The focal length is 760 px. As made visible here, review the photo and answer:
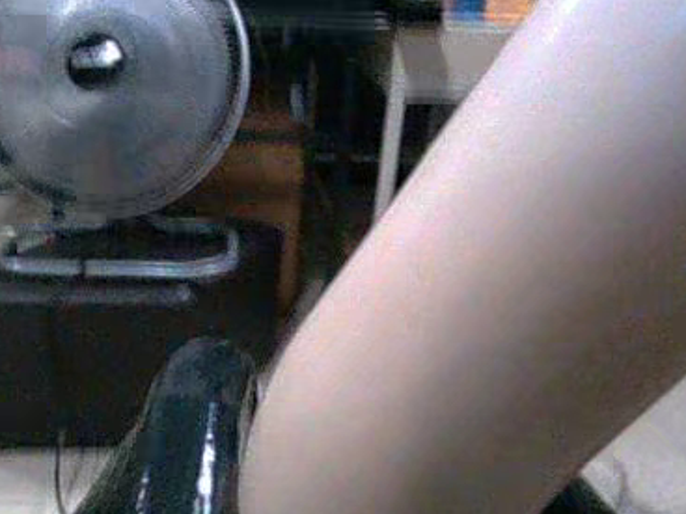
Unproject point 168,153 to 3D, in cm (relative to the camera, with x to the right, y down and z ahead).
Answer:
(-25.0, -14.7, 106.5)

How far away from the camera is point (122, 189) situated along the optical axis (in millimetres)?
1070

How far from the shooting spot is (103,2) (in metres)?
1.045

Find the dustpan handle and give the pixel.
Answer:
[498,293]

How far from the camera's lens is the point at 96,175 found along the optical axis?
106.4 cm

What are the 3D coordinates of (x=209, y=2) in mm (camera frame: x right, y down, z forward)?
(-190, -358, 1071)

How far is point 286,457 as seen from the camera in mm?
59

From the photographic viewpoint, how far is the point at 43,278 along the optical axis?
1067mm

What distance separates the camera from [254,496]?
0.200ft

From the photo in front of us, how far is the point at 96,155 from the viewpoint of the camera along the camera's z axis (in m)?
1.059

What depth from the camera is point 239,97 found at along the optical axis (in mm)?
1067

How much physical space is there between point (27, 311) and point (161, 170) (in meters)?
0.278

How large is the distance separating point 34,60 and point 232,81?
0.922 feet
